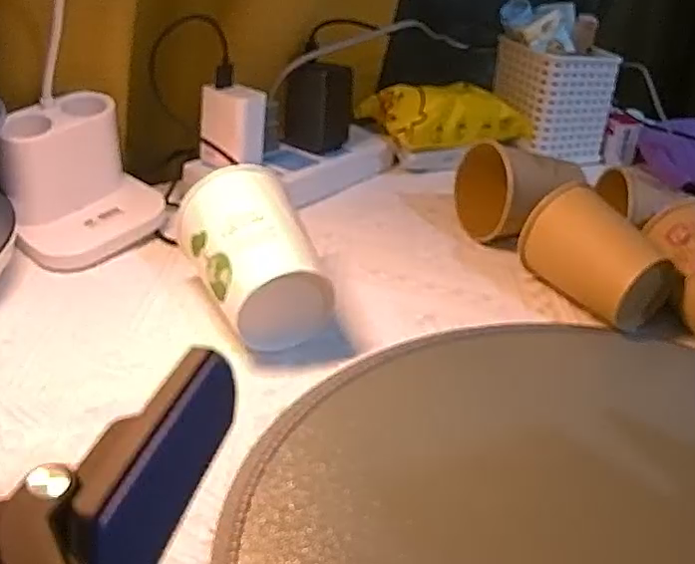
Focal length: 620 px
| pixel x=89, y=29 z-depth | 362 mm |
| pixel x=470, y=49 range from camera | 592 mm |
| closest to lens, pixel x=647, y=127 or pixel x=336, y=33 | pixel x=336, y=33 |
| distant one of pixel x=521, y=171, pixel x=668, y=248 | pixel x=521, y=171 |
| pixel x=281, y=354 z distance from camera | 314 mm |
| Euclidean distance pixel x=336, y=33 to pixel x=521, y=171 | 195 mm |
